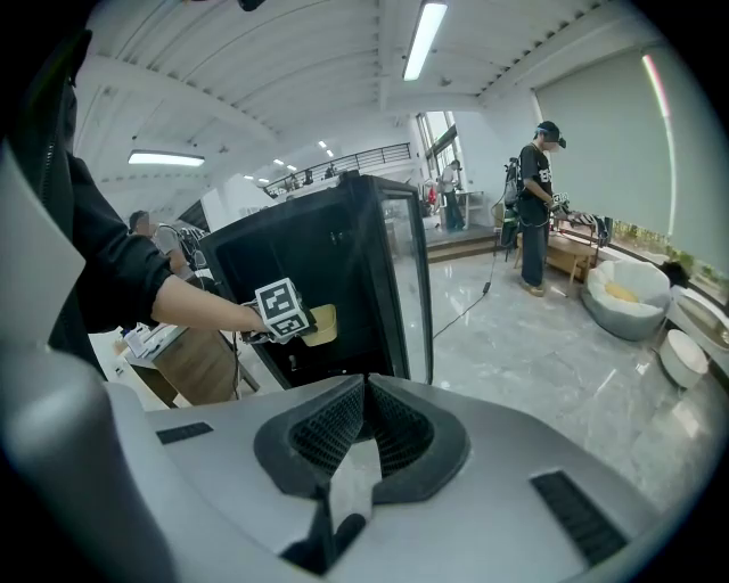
What's the depth to point (458, 230)? Report lengths in meters. Just the number.
3.33
Point (337, 364) — depth? Report lengths in meters. Just the number.
0.57
What's the as-the-crow-flies distance from point (476, 330) to point (228, 203)? Report lengths in meters. Just the number.
4.83
Give the depth of point (264, 386) relative to the camera. Report lengths in meters. Just the number.
1.31
